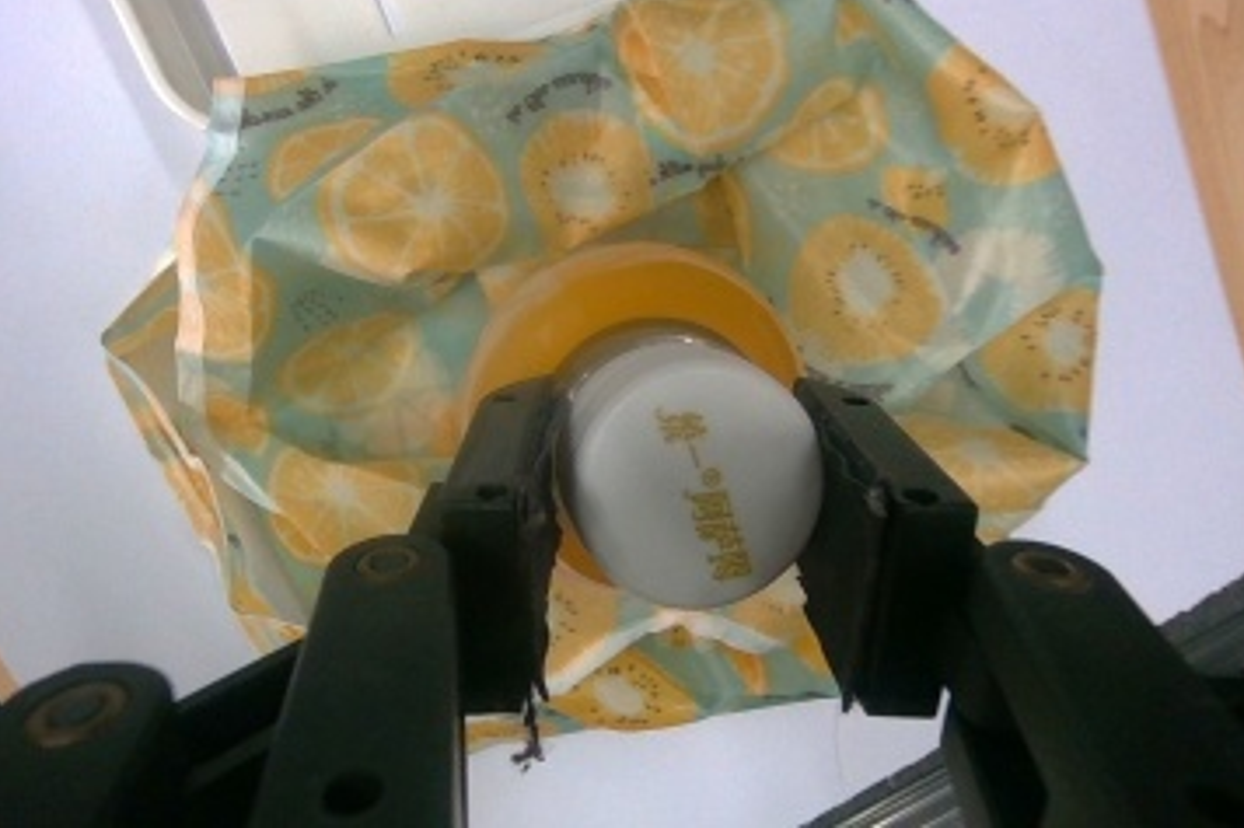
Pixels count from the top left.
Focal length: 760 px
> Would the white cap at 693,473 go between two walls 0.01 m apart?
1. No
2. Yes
1. No
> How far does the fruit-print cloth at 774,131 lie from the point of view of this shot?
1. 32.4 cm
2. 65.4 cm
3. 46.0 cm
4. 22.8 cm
4. 22.8 cm
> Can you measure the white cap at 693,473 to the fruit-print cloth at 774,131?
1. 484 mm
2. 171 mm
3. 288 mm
2. 171 mm
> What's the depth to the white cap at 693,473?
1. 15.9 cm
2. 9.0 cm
2. 9.0 cm
